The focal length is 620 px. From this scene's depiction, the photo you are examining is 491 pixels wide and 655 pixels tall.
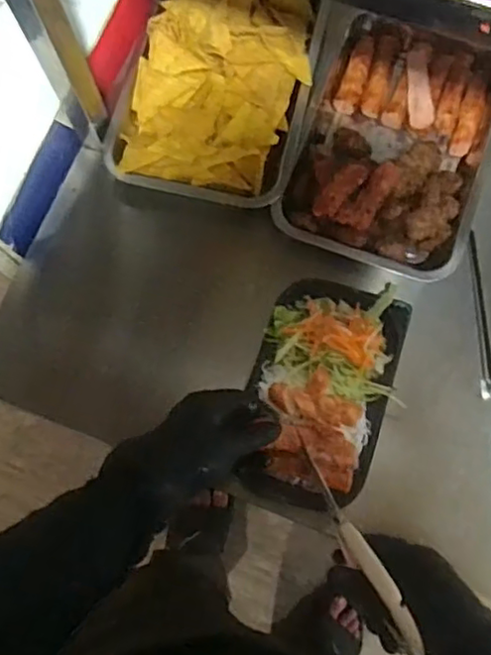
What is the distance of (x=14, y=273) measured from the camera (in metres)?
0.687

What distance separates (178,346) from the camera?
46.95 inches

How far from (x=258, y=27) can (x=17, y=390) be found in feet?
1.614

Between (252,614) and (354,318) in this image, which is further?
(252,614)

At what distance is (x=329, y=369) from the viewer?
60.6 centimetres

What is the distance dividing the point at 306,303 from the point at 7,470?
120.2 cm

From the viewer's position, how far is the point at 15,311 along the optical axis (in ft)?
2.276

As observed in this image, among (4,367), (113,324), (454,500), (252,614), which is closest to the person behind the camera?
(454,500)

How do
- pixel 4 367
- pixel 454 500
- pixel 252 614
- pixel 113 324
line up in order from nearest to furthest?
pixel 454 500
pixel 4 367
pixel 113 324
pixel 252 614

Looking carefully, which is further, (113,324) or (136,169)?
(113,324)

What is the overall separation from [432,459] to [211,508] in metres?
0.826

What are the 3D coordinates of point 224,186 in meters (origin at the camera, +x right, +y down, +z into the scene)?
(-0.023, -0.156, 0.682)

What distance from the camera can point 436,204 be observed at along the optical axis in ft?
2.189

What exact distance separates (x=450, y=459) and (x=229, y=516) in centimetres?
86.1

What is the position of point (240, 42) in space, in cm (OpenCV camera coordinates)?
(-0.5, -31.7, 67.7)

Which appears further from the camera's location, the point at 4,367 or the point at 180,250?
the point at 180,250

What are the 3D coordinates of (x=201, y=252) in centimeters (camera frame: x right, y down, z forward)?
(-7.7, -13.4, 109.8)

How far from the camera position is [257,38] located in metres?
0.678

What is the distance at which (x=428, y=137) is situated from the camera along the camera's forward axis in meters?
0.714

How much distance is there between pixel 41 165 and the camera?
2.173ft

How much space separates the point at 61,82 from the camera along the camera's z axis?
0.618 meters

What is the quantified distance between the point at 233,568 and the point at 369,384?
36.66 inches

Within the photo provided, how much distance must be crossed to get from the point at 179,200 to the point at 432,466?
0.599 meters
